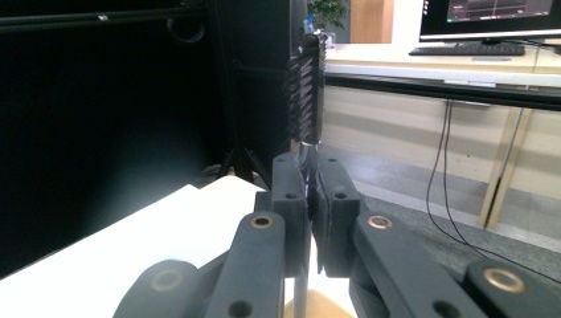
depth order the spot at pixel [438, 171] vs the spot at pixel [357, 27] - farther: the spot at pixel [357, 27]
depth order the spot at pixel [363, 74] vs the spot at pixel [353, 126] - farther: the spot at pixel [353, 126]
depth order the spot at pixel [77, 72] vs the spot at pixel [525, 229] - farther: the spot at pixel [525, 229]
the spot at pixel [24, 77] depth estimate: 3 feet
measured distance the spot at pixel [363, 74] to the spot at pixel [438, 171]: 2 feet
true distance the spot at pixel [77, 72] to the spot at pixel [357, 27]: 10 feet
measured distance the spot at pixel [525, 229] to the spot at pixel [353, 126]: 3 feet
